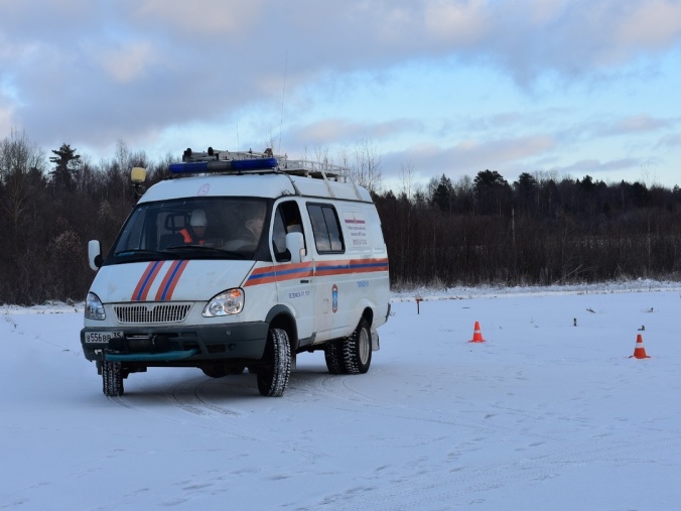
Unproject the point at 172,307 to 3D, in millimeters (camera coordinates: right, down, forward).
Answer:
(-1763, 550, 10625)

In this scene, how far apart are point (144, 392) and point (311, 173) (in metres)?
3.78

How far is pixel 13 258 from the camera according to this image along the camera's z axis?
42.6m

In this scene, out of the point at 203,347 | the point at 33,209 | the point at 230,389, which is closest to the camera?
the point at 203,347

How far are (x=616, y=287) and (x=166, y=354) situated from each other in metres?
33.2

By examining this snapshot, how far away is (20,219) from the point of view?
211ft

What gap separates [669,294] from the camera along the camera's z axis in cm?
3357

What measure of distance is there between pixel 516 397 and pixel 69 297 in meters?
28.9

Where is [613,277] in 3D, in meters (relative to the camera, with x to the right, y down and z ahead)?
(12.55, 1.02, 46.50)

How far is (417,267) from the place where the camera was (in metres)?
46.2

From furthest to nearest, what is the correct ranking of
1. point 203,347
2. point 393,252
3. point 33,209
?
point 33,209, point 393,252, point 203,347

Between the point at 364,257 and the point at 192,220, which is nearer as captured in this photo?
the point at 192,220

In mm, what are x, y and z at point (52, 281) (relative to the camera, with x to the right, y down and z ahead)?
(-10782, 982, 37912)

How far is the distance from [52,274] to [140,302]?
2897 cm

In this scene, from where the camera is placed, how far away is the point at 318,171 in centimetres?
1400

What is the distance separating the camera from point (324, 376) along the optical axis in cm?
1385

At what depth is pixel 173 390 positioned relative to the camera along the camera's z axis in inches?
491

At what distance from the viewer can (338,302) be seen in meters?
13.1

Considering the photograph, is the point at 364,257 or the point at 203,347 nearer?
the point at 203,347

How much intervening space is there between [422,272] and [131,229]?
114 feet

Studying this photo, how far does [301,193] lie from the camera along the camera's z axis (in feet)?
41.5

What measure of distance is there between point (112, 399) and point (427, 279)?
115 ft

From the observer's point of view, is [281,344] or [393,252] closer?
[281,344]
